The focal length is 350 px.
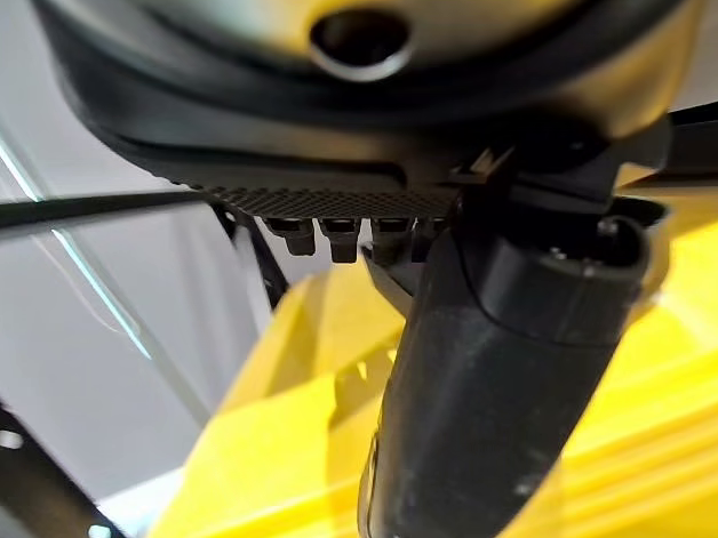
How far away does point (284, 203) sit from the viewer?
80 millimetres

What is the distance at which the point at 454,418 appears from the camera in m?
0.06

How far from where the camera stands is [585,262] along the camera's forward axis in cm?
4.9

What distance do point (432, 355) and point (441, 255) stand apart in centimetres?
1.9

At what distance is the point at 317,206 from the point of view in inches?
3.16

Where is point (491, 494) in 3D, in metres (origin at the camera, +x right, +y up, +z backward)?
(0.027, -0.046, -0.068)

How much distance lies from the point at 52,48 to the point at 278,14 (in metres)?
0.03

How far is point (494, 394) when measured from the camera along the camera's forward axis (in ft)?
0.19

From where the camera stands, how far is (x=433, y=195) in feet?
0.22

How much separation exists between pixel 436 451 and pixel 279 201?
0.06m

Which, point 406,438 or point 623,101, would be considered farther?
point 406,438

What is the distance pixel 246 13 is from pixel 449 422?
6.9 centimetres

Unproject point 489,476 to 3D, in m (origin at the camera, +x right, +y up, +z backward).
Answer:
(0.026, -0.041, -0.066)

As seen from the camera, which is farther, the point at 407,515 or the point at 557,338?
the point at 407,515

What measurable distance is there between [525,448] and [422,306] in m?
0.03

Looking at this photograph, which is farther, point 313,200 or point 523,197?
point 313,200

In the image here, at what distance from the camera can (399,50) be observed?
44 mm

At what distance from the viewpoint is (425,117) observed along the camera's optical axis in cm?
4.8

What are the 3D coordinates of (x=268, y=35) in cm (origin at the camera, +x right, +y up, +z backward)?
(-1.1, 2.8, -4.3)

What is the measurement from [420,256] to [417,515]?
0.07 meters

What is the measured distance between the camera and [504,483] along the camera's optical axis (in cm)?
6.6
